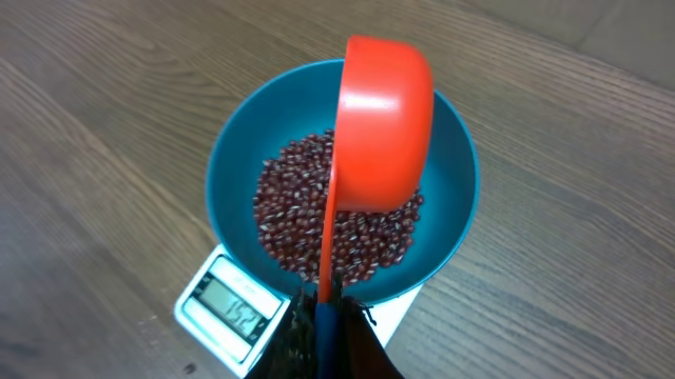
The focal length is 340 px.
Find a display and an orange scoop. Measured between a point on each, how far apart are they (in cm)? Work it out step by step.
Display: at (235, 312), depth ≈ 26.4 cm
Orange scoop: at (385, 106), depth ≈ 9.9 cm
Offset in the image plane ≈ 15.1 cm
Depth offset = 26.4 - 9.9 = 16.5 cm
Total distance = sqrt(offset in the image plane^2 + depth offset^2) = sqrt(15.1^2 + 16.5^2) = 22.4 cm
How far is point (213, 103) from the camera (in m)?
0.364
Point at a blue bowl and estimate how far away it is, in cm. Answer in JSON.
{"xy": [287, 111], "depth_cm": 26.2}
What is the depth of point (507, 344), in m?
0.256
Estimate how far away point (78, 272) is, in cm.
30.4
